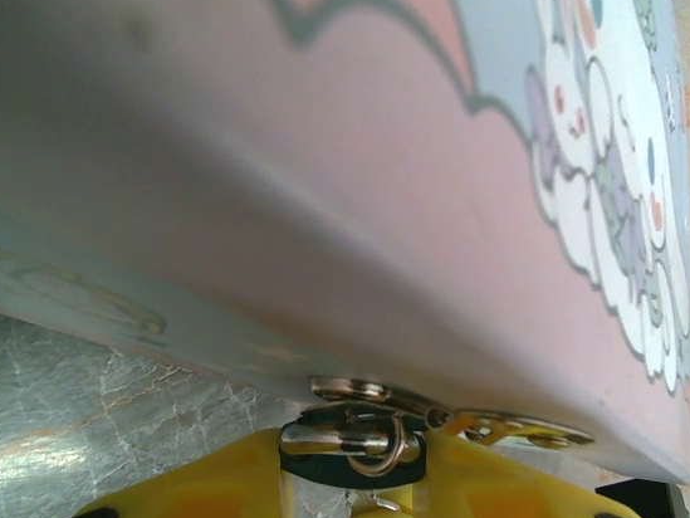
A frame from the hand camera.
whats closer to the camera the point at 235,498 or the point at 202,420 The point at 235,498.
whats closer to the camera the point at 91,439 or the point at 224,426 The point at 91,439.
whats closer to the camera the point at 126,470 or the point at 15,418 The point at 15,418.
I'd like the distance from the camera to the point at 362,433. Use centimetres. Round it. Around 7 centimetres.
